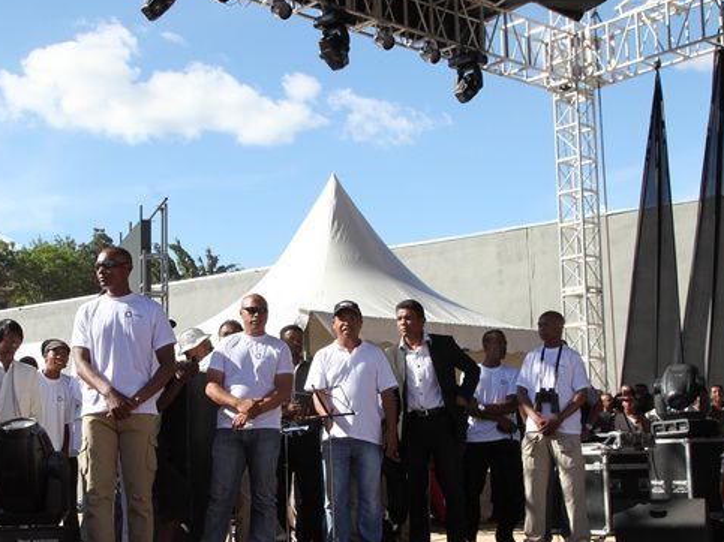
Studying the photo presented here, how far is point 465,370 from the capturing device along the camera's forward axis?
927 cm

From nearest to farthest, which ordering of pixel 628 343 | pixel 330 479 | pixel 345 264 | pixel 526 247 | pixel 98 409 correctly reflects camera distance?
pixel 98 409 → pixel 330 479 → pixel 345 264 → pixel 628 343 → pixel 526 247

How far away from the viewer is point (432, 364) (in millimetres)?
8708

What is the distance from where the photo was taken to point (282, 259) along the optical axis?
14.7m

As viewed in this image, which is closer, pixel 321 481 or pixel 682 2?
pixel 321 481

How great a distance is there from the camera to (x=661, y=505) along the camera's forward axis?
30.4ft

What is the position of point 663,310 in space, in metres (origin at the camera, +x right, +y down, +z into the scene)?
(4.29, 0.58, 16.72)

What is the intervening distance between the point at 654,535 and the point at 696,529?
323 mm

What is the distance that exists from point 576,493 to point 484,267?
59.9 ft

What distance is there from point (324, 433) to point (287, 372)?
102 centimetres

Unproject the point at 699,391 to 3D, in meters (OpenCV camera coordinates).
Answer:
(3.08, 1.11, 10.72)

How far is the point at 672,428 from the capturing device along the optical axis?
979 cm

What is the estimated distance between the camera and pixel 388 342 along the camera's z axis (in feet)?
42.6

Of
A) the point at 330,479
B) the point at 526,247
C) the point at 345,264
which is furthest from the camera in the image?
the point at 526,247

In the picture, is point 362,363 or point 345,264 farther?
point 345,264

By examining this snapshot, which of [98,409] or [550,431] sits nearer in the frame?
[98,409]

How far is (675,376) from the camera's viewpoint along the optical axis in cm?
1068

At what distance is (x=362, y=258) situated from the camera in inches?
564

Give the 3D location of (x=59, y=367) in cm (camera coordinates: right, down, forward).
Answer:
(-267, 85, 991)

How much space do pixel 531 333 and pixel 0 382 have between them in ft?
25.8

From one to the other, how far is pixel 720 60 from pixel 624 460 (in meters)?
8.85

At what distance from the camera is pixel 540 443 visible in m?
9.36

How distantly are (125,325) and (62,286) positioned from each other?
50.5 meters
